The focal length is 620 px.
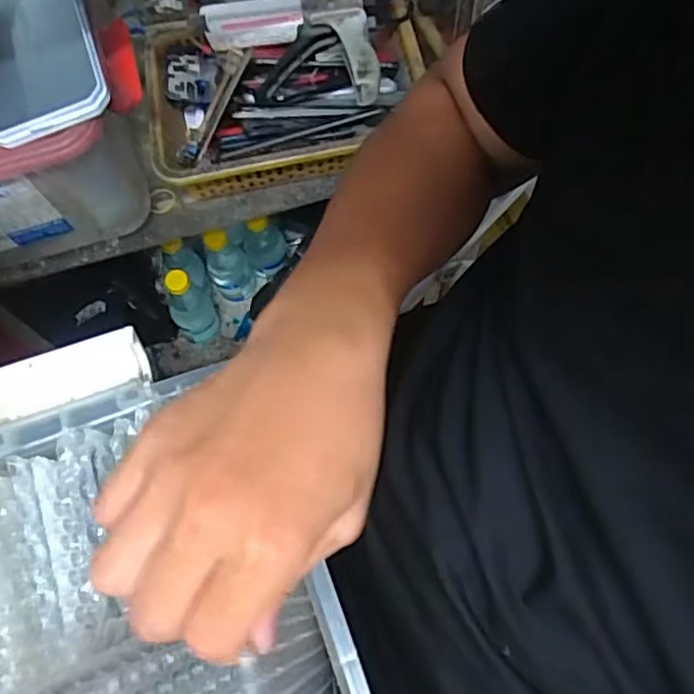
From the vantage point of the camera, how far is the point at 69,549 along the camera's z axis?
0.899 feet

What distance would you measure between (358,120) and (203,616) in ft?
1.39

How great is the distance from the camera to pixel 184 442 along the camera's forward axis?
23.1cm

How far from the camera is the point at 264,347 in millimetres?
253

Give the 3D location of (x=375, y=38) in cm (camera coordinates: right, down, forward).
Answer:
(2.7, -29.3, 58.0)

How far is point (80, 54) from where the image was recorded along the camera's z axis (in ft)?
1.50

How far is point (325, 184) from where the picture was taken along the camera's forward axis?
0.60 meters

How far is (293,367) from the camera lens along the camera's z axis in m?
0.24

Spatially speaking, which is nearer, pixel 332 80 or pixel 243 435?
pixel 243 435

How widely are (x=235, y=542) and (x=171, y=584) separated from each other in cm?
3.1

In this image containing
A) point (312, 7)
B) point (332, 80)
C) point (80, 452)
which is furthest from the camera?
point (332, 80)

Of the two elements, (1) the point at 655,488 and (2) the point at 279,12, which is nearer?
(1) the point at 655,488

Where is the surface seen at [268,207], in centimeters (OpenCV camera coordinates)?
(-7.7, -13.6, 59.9)

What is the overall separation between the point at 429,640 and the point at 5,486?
0.23 meters

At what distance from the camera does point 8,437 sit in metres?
0.31

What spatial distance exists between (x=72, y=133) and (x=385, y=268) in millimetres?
300

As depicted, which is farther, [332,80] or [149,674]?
[332,80]

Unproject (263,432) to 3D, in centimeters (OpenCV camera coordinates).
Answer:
(-3.1, 3.1, 22.6)

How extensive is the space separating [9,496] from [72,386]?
0.07 metres

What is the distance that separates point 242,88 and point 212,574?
463mm

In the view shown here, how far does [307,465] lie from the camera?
22.3cm

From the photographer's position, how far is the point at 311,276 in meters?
0.28

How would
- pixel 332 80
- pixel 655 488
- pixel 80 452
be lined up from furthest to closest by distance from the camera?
pixel 332 80
pixel 80 452
pixel 655 488
